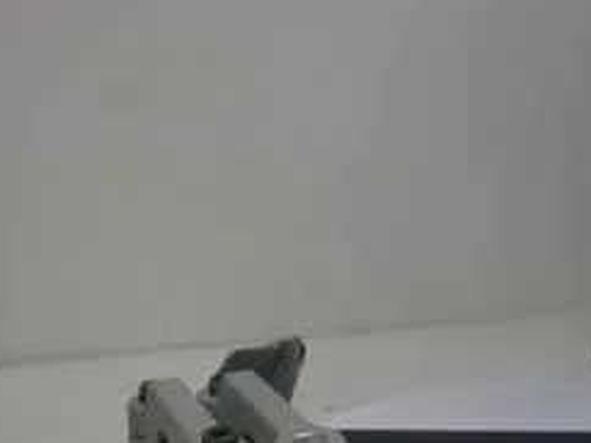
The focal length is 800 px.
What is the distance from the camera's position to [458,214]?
0.691m

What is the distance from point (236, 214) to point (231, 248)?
0.100 feet

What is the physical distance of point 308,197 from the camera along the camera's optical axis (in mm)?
699

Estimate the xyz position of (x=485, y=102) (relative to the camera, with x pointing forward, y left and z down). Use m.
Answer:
(0.668, -0.165, -0.103)

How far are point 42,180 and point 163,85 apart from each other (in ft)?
0.434

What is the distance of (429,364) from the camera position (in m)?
0.633

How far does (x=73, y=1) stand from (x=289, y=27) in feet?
0.585

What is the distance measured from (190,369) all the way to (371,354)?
15.0cm

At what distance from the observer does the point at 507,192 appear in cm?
68.4

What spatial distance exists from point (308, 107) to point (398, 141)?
0.082 m

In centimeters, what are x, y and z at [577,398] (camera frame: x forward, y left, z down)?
(54.4, -19.9, 12.5)

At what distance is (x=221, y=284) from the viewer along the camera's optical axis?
72.2 centimetres

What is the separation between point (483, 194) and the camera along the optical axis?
68.6 centimetres

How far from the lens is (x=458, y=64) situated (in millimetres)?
663

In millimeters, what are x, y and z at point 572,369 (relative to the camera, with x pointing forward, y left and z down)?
(589, -212, 113)

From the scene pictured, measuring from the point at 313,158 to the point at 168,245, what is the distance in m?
0.148

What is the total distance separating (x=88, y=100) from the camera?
0.696 meters

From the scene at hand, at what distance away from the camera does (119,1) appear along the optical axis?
2.219 ft
